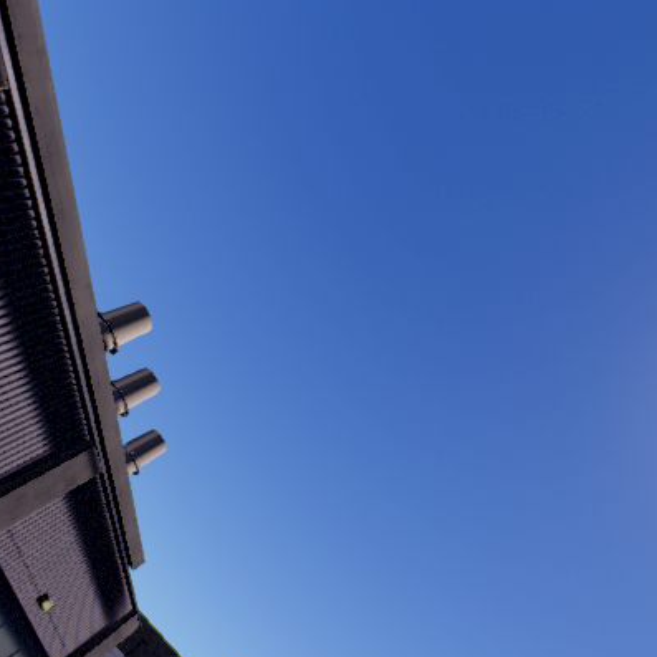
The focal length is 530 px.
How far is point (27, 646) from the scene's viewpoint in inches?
529

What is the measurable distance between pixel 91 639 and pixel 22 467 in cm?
812

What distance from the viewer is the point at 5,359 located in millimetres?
9434

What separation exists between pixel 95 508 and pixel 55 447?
2.63m

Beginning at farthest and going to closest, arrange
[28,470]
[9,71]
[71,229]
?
[71,229], [28,470], [9,71]

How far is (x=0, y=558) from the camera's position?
1128 cm

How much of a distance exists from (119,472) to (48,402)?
15170 mm

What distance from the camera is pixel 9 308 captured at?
29.8 ft

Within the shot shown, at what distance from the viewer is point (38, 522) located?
11651mm

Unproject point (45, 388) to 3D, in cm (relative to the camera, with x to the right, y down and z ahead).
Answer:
(-540, 124, 1029)

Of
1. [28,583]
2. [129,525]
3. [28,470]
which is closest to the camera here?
[28,470]

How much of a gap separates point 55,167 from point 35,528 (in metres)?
10.2

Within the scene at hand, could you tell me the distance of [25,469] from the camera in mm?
10756

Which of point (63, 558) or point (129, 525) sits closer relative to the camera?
point (63, 558)

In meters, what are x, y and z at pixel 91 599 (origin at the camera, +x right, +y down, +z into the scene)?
(-6.68, 7.74, 14.43)

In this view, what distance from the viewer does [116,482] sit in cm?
2424

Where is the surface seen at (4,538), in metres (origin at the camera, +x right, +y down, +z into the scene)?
(-6.89, 4.55, 11.11)

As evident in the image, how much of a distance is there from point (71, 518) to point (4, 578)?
1.79m

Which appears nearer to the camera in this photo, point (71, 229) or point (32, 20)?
point (32, 20)

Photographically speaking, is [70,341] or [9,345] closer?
[9,345]

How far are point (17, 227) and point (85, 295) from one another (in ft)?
35.2

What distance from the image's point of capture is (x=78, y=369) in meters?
10.4

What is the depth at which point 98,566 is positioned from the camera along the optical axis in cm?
1399
